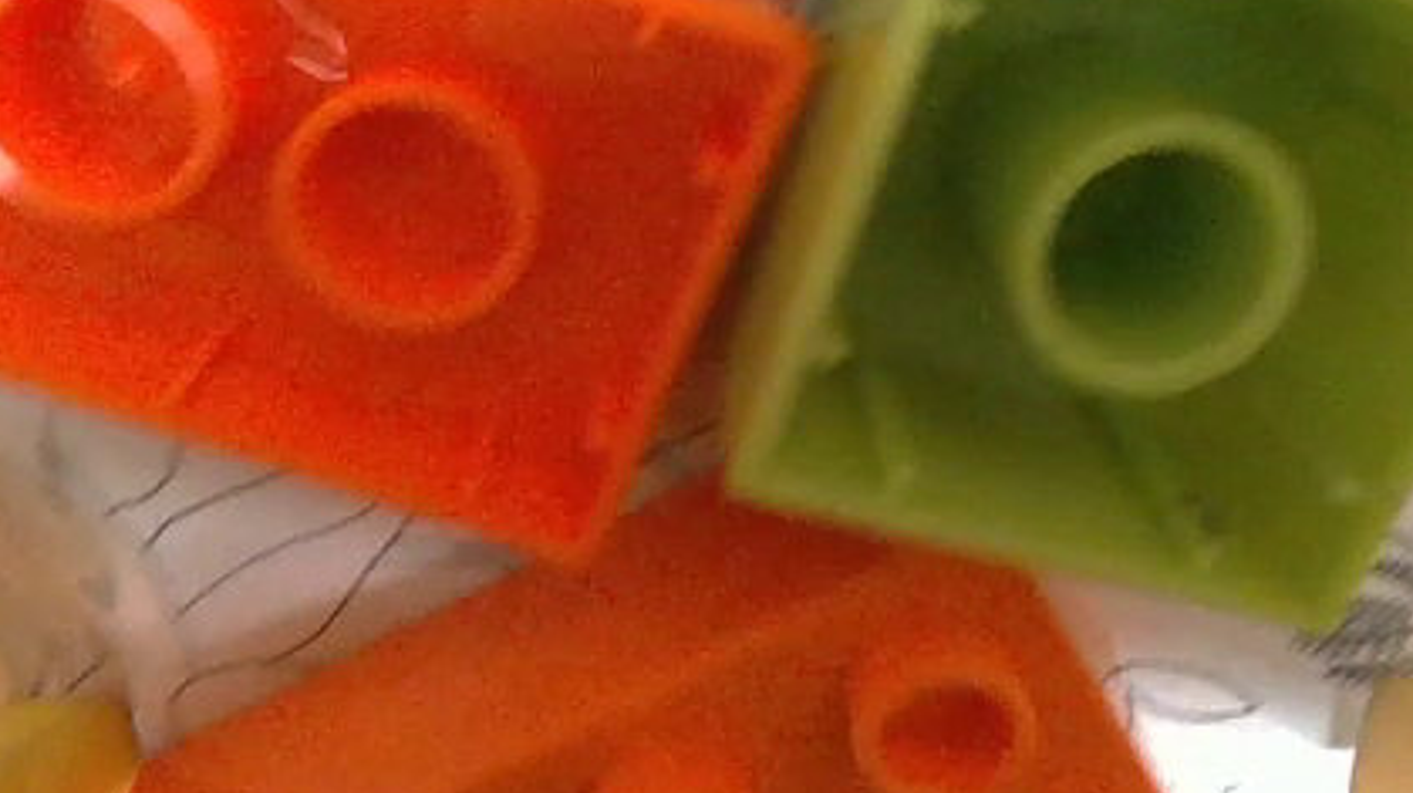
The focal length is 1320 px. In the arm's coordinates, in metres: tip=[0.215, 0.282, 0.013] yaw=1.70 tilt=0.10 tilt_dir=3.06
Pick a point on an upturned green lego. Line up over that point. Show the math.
Upturned green lego: at (1181, 231)
Where the gripper would land: (751, 747)
Offset right in the image ≈ 0.021 m
Offset up in the image ≈ 0.043 m
Image right, in the arm's axes = (cos(yaw), sin(yaw)) = (cos(1.70), sin(1.70)) = (-0.129, 0.992)
Image up, in the arm's axes = (-sin(yaw), cos(yaw)) = (-0.992, -0.129)
Move = offset right * image right + offset up * image up = 0.021 * (-0.129, 0.992) + 0.043 * (-0.992, -0.129) = (-0.045, 0.015) m
Goal = tip + move = (0.215, 0.282) + (-0.045, 0.015) = (0.170, 0.297) m
Distance to move = sqrt((-0.045)^2 + 0.015^2) = 0.047 m
Lined up before the move (within 0.02 m)? 0.047 >= 0.02, so no
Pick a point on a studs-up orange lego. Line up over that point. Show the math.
Studs-up orange lego: at (662, 791)
Where the gripper would land: (751, 747)
Offset right in the image ≈ -0.005 m
Offset up in the image ≈ 0.014 m (measured parallel to the ground, though from here the point appears below the landing spot)
Image right, in the arm's axes = (cos(yaw), sin(yaw)) = (cos(1.70), sin(1.70)) = (-0.129, 0.992)
Image up, in the arm's axes = (-sin(yaw), cos(yaw)) = (-0.992, -0.129)
Move = offset right * image right + offset up * image up = -0.005 * (-0.129, 0.992) + 0.014 * (-0.992, -0.129) = (-0.013, -0.007) m
Goal = tip + move = (0.215, 0.282) + (-0.013, -0.007) = (0.202, 0.275) m
Distance to move = sqrt((-0.013)^2 + (-0.007)^2) = 0.015 m
Lined up before the move (within 0.02 m)? 0.015 < 0.02, so yes
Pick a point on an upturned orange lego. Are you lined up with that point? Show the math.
Upturned orange lego: at (156, 113)
Where the gripper would land: (751, 747)
Offset right in the image ≈ -0.031 m
Offset up in the image ≈ 0.048 m
Image right, in the arm's axes = (cos(yaw), sin(yaw)) = (cos(1.70), sin(1.70)) = (-0.129, 0.992)
Image up, in the arm's axes = (-sin(yaw), cos(yaw)) = (-0.992, -0.129)
Move = offset right * image right + offset up * image up = -0.031 * (-0.129, 0.992) + 0.048 * (-0.992, -0.129) = (-0.044, -0.037) m
Goal = tip + move = (0.215, 0.282) + (-0.044, -0.037) = (0.171, 0.245) m
Distance to move = sqrt((-0.044)^2 + (-0.037)^2) = 0.057 m
Lined up (within 0.02 m)? 0.057 >= 0.02, so no
